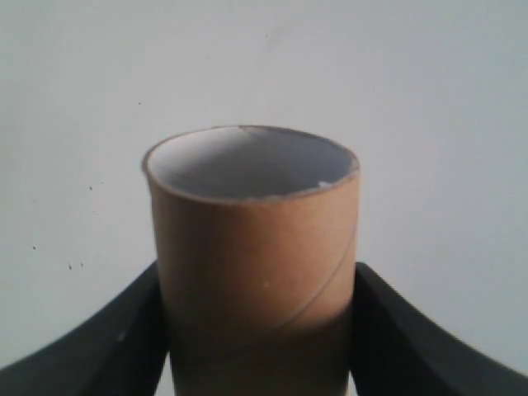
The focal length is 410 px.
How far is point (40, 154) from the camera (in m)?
0.635
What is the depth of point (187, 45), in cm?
56.3
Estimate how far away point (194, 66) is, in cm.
56.5
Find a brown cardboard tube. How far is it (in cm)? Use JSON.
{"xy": [283, 289], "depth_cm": 8.1}
